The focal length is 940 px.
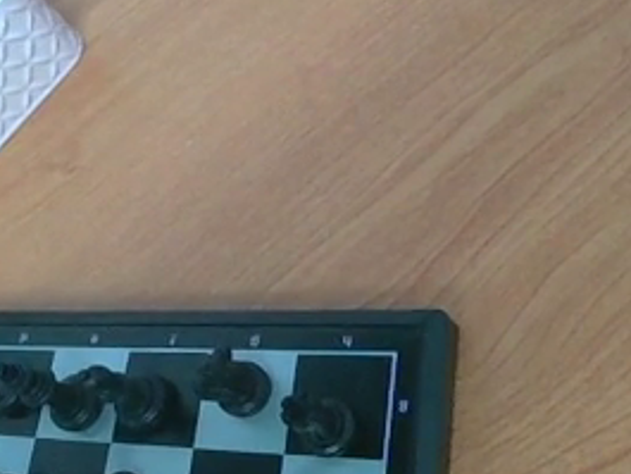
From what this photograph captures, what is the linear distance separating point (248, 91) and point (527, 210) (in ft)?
0.41

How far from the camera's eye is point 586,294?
284 millimetres

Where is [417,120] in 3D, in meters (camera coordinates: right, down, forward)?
(0.036, -0.041, 0.331)

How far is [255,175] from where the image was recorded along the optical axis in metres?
0.35

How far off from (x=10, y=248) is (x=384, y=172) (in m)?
0.16

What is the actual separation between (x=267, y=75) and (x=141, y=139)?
0.06 meters

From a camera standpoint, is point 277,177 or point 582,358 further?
point 277,177

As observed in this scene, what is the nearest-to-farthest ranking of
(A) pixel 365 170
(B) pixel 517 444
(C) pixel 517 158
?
1. (B) pixel 517 444
2. (C) pixel 517 158
3. (A) pixel 365 170

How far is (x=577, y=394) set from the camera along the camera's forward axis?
273mm

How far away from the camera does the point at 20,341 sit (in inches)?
13.33

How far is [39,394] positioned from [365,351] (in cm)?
10.5

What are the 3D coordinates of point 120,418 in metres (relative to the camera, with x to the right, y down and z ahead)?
(-0.063, 0.059, 0.300)

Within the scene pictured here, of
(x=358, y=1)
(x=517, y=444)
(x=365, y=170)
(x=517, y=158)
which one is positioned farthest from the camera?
(x=358, y=1)

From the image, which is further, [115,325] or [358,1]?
[358,1]

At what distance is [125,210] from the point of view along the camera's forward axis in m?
0.37

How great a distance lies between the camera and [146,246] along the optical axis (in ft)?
1.16

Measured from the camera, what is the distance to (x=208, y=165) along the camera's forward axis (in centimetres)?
35.9

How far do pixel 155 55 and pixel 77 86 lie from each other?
39 mm

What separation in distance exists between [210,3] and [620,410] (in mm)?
235

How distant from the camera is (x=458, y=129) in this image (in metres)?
0.32

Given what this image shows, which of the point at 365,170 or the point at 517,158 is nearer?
the point at 517,158

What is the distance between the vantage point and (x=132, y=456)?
0.30 metres

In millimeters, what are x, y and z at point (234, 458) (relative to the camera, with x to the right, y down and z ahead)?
(-25, 68, 288)
